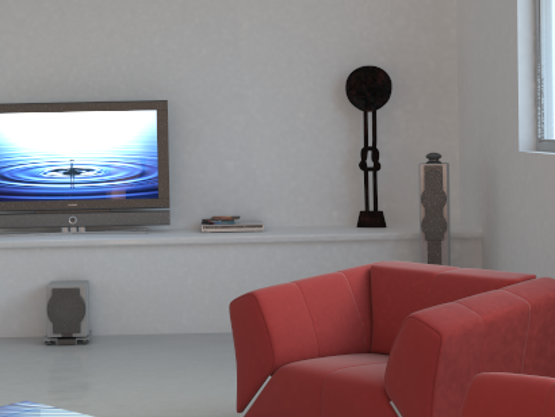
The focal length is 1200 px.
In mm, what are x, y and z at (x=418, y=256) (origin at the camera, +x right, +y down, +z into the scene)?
(938, 318, 8151)

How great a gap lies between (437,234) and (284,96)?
1.58m

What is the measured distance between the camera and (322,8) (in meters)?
8.58

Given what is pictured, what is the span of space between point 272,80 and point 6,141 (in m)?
1.94

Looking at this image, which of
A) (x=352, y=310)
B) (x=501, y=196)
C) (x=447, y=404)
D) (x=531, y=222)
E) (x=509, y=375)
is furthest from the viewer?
(x=501, y=196)

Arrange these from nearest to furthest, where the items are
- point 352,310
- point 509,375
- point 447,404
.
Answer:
point 509,375 < point 447,404 < point 352,310

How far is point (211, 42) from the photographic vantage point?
852 centimetres

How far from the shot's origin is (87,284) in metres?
7.71

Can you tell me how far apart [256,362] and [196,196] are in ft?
11.7

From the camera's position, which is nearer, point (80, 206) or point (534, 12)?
point (534, 12)

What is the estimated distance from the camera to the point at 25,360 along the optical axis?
7.15 metres

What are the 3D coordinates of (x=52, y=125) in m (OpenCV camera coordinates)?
(-1.56, -0.58, 8.23)

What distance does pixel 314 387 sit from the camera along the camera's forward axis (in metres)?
4.91

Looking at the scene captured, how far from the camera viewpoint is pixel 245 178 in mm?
8619

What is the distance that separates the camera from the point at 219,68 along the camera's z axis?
28.0 feet

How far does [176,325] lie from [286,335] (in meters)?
2.97

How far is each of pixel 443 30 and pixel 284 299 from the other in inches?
156

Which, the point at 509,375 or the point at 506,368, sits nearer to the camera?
the point at 509,375

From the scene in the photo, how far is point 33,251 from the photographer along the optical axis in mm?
7923

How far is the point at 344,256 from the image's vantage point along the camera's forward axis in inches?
319

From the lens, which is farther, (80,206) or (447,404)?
(80,206)

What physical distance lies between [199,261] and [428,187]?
5.18 ft

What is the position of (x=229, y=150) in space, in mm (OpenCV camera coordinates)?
(-346, -413, 8592)
